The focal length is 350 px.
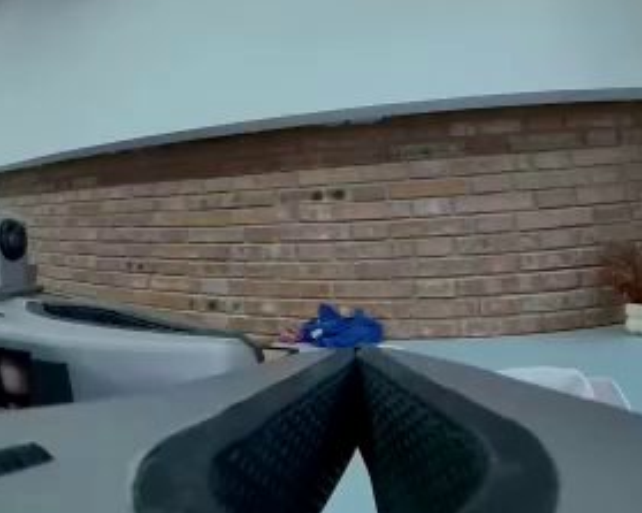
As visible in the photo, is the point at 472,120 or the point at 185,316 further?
the point at 185,316

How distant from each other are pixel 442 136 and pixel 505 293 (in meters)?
0.493

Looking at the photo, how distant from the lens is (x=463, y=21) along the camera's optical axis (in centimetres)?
78.3

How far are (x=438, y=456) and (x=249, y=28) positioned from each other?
4.114 ft

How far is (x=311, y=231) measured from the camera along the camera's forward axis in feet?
3.567

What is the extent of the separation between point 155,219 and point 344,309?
0.794 meters

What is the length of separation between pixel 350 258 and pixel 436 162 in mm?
387

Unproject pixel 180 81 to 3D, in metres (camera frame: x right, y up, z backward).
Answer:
(-0.512, 0.594, -1.091)

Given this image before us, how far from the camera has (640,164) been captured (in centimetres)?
75.7

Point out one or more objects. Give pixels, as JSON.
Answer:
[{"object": "box", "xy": [578, 392]}]

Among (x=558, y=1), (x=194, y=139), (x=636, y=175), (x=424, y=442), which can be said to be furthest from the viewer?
(x=194, y=139)

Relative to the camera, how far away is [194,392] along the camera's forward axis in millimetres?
85

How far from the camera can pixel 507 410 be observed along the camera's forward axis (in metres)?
0.072

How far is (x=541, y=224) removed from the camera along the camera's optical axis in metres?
0.870

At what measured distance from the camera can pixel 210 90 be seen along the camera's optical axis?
1.049m

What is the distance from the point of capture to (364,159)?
1.027 m

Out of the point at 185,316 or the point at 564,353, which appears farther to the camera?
the point at 185,316

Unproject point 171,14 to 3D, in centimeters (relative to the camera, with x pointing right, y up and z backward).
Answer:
(-62.1, 91.5, -111.5)
